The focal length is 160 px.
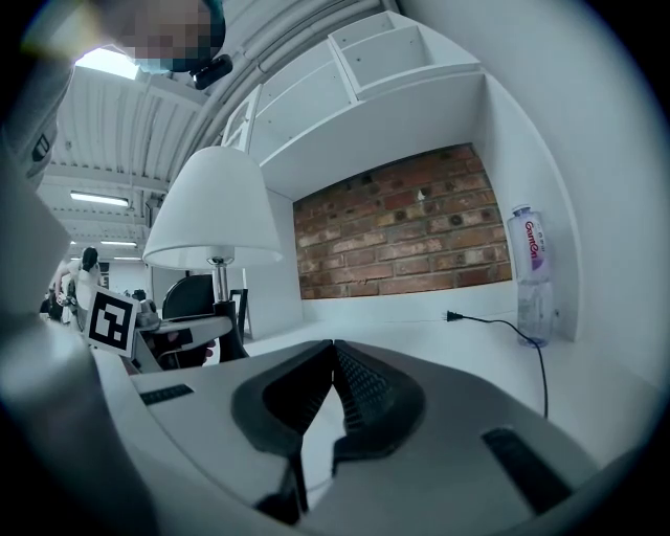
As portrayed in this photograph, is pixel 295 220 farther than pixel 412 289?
Yes

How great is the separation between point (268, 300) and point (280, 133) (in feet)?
2.345

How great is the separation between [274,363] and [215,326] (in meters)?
0.163

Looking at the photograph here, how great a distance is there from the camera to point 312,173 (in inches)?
18.78

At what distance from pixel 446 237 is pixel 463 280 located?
0.141m

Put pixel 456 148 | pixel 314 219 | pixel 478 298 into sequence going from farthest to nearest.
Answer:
pixel 314 219, pixel 456 148, pixel 478 298

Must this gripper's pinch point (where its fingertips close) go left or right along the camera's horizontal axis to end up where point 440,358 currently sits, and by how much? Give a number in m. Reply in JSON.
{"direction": "right", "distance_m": 0.181}

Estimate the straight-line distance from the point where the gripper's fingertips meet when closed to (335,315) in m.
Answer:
0.443

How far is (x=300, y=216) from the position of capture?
713mm

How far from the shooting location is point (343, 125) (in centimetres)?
30.1

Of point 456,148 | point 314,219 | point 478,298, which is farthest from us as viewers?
point 314,219

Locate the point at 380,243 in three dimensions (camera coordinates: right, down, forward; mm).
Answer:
(154, -75, 534)

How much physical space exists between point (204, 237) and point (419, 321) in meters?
0.488

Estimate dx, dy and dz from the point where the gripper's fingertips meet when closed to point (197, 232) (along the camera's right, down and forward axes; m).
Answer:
(-0.140, -0.087, 0.028)

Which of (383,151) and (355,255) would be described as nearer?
(383,151)

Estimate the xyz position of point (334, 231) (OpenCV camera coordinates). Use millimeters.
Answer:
(-6, -132, 625)

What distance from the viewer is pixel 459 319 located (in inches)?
13.31

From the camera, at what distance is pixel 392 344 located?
0.303m

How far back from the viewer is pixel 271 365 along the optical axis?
61 millimetres

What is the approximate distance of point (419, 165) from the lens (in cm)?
45.7

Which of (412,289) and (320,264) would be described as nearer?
(412,289)

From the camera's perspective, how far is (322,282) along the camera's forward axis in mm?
650

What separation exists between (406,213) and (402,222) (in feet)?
0.114

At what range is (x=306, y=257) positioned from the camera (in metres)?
0.695

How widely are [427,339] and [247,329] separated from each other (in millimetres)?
466

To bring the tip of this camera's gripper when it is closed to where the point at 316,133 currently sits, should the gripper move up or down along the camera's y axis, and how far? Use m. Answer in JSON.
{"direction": "up", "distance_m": 0.373}

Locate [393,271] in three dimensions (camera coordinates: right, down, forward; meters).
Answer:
(0.191, 0.023, 0.511)
